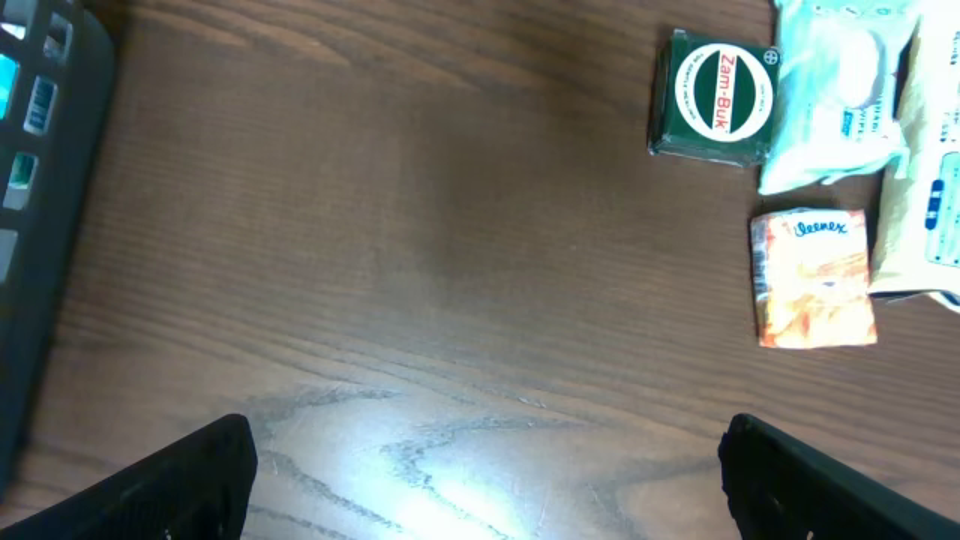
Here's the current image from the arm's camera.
If this photo were printed on thin paper and viewed from the printed side, on which side would the black barcode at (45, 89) be: left or right?
=> Left.
If I nudge the black barcode horizontally to decrease its separation from the gripper, does it move left or right?
=> Right.
